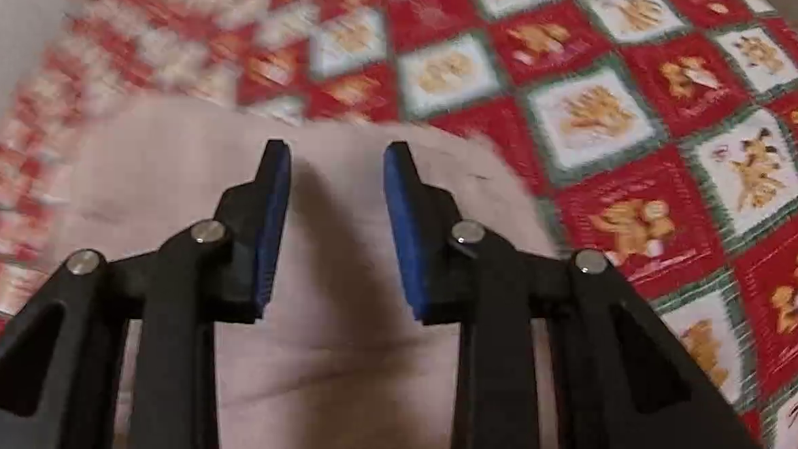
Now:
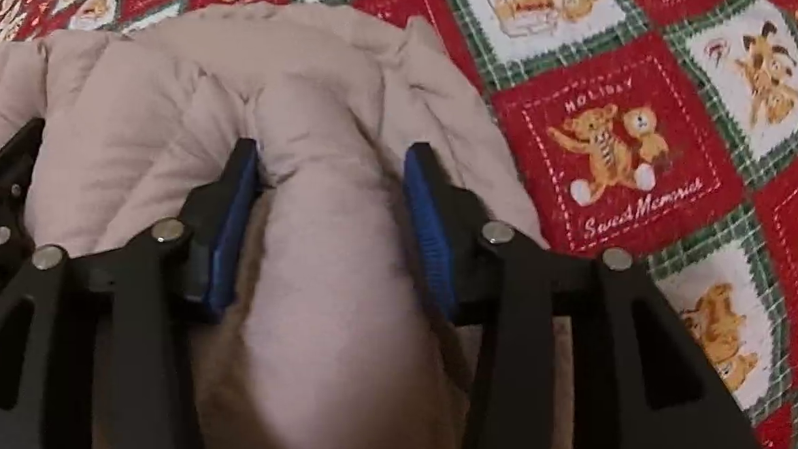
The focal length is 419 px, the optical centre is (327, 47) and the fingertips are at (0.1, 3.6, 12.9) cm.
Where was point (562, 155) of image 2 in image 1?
[598, 234]
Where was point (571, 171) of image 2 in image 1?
[603, 245]
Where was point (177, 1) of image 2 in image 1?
[295, 97]
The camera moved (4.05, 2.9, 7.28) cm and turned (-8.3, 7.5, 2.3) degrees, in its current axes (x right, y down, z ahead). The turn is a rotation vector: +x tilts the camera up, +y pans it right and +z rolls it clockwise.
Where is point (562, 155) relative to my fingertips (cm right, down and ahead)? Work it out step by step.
Match in image 1: (598, 234)
Lens distortion: too large to triangulate
Depth ≈ 13.5 cm
Right of the camera ≈ 8.8 cm
Down from the camera ≈ 4.0 cm
Offset = (right, down, depth) - fingertips = (8.8, 4.0, 13.5) - (0.1, 3.6, 12.9) = (8.7, 0.4, 0.6) cm
Between the fingers? no
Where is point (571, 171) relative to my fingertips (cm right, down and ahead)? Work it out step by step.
Match in image 1: (603, 245)
Lens distortion: too large to triangulate
Depth ≈ 13.0 cm
Right of the camera ≈ 9.0 cm
Down from the camera ≈ 4.6 cm
Offset = (right, down, depth) - fingertips = (9.0, 4.6, 13.0) - (0.1, 3.6, 12.9) = (8.9, 1.0, 0.1) cm
Between the fingers? no
